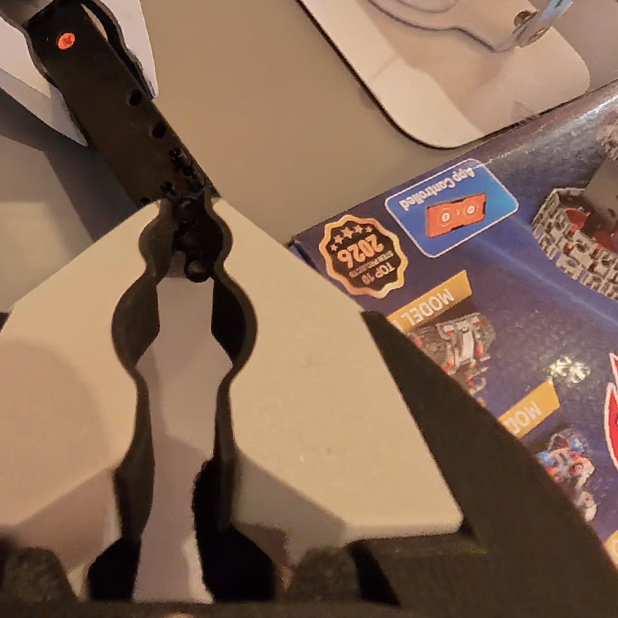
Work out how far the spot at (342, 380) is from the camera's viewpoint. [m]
Roughly 0.086 metres.

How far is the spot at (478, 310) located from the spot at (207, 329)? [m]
Roughly 0.099 metres.

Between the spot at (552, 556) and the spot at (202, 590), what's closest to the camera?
The spot at (552, 556).

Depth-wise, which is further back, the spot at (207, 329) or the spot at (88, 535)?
The spot at (207, 329).

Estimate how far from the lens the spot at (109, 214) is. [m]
Roughly 0.229 metres.

